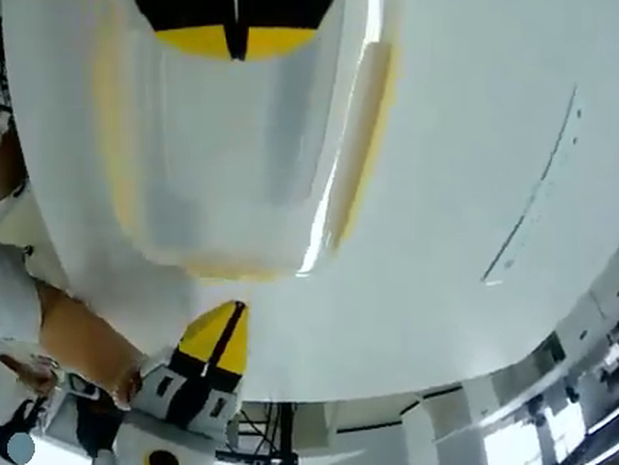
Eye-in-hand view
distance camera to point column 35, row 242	108.5 centimetres.
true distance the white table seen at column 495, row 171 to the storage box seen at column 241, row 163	26.1 centimetres.
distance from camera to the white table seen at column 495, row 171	28.0 centimetres.
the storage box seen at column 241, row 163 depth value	23.9 centimetres.
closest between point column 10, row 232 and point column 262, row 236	Point column 262, row 236.
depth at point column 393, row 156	25.4 centimetres.
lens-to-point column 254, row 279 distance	33.3 centimetres.
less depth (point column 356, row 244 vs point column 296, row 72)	Point column 296, row 72.
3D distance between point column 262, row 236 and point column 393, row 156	14.3 centimetres.
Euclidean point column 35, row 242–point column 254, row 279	149.5 centimetres.
